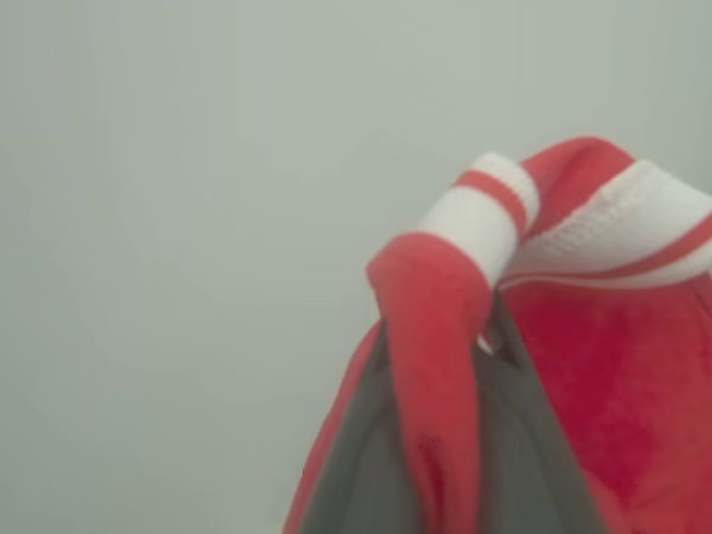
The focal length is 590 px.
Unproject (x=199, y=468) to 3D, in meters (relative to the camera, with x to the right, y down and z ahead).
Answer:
(-0.168, 0.222, 0.696)

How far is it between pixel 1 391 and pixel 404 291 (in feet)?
2.000

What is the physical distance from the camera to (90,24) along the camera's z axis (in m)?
0.494

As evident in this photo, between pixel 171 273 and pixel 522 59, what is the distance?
44.2cm

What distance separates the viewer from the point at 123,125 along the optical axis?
1.745 ft

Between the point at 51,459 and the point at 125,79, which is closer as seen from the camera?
the point at 125,79

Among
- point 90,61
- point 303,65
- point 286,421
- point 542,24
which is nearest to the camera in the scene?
point 90,61

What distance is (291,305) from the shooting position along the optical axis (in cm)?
66.0

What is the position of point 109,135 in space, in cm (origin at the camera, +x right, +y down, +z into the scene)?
(-20.6, -11.3, 53.1)

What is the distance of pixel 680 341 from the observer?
11.9 centimetres

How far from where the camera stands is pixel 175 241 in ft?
1.930

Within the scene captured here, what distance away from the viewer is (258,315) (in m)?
0.649

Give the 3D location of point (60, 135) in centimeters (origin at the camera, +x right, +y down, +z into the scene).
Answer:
(-23.9, -11.0, 51.8)

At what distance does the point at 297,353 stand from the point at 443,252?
0.623 metres

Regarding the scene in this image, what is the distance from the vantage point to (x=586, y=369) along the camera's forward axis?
12.2 centimetres

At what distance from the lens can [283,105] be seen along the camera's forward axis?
574mm

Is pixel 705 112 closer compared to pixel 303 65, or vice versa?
pixel 303 65

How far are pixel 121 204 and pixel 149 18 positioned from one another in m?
0.162

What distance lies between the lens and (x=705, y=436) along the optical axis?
0.124 metres

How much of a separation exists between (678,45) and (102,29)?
68.5cm

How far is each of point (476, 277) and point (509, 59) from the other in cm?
63.4

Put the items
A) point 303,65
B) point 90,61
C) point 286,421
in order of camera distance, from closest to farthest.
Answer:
point 90,61
point 303,65
point 286,421

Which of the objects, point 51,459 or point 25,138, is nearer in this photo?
point 25,138
